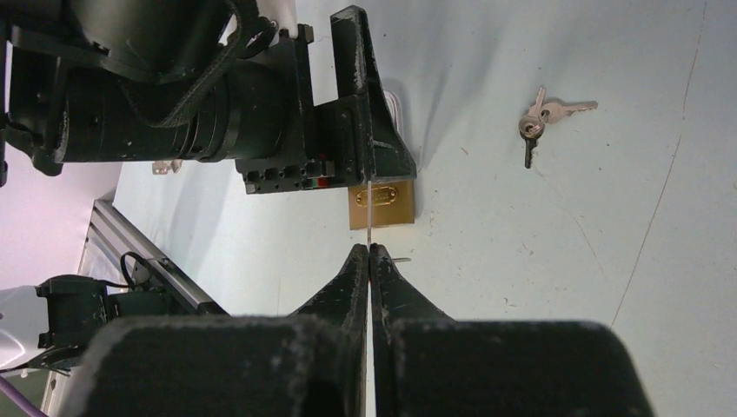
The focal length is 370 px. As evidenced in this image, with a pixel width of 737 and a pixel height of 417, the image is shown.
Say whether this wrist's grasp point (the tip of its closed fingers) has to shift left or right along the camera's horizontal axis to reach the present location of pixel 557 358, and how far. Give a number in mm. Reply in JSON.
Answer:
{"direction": "right", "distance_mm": 17}

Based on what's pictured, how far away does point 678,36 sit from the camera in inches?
8.03

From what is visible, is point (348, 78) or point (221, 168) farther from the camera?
point (221, 168)

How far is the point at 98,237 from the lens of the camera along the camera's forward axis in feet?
2.049

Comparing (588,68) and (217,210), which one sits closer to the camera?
(588,68)

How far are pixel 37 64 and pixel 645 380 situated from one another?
12.42 inches

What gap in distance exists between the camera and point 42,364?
352 mm

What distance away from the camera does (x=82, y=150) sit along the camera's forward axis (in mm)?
149

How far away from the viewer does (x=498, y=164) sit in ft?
0.840

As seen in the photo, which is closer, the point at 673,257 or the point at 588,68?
the point at 673,257

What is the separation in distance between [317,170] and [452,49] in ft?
0.504

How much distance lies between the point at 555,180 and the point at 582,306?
3.06 inches

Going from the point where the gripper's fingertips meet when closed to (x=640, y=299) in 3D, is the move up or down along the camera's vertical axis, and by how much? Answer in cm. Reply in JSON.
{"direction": "down", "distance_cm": 3.3}

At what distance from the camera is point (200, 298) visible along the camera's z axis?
0.439 metres

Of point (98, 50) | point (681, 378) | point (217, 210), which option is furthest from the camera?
point (217, 210)

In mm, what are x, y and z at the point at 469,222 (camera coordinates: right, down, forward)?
(69, 9, 264)

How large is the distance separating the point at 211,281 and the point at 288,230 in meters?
0.141

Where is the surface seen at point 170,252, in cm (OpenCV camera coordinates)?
(-26.7, 5.6, 49.4)

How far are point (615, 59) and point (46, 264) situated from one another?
0.836 metres

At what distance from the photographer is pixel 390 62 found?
313mm

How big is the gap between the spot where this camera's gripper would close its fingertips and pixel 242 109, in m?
0.101

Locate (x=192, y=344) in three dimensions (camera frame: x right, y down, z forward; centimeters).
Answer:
(-1.6, 1.2, 3.3)

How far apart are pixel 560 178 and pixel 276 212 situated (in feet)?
0.855

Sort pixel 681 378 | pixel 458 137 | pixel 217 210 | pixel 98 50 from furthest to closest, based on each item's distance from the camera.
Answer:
pixel 217 210 → pixel 458 137 → pixel 681 378 → pixel 98 50

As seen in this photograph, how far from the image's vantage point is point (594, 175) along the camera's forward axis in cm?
22.2

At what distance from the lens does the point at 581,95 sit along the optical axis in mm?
229

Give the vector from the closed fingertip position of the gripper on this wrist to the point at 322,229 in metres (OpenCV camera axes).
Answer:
(-0.045, 0.001, 0.194)
